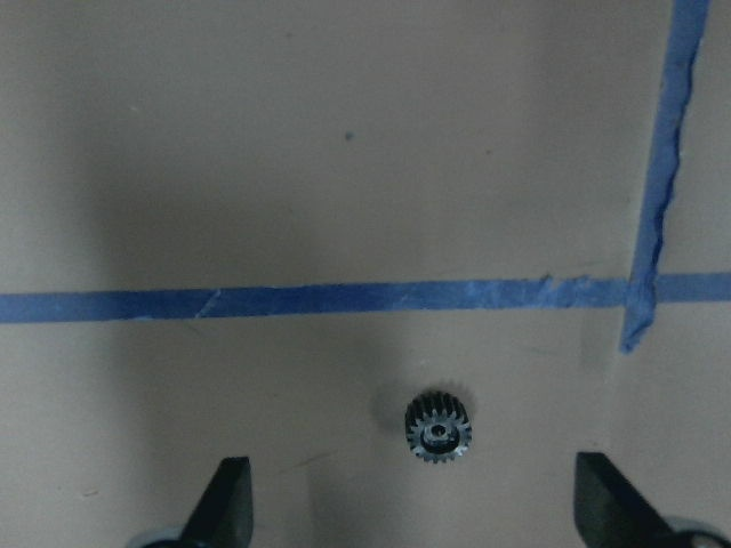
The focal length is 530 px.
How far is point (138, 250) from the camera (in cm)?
16.3
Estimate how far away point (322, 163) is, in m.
0.155
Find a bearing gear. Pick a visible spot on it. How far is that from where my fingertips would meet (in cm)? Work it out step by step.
Where the fingertips would meet: at (409, 466), depth ≈ 16.0 cm
Bearing gear: at (438, 422), depth ≈ 17.9 cm
Forward = object depth - fingertip depth = 17.9 - 16.0 = 1.9 cm
Right of the fingertips ≈ 1.1 cm
Down from the fingertips ≈ -0.8 cm
Straight-line distance = √(forward² + right² + down²) = √(1.9² + 1.1² + (-0.8)²) = 2.3 cm
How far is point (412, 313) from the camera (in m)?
0.172
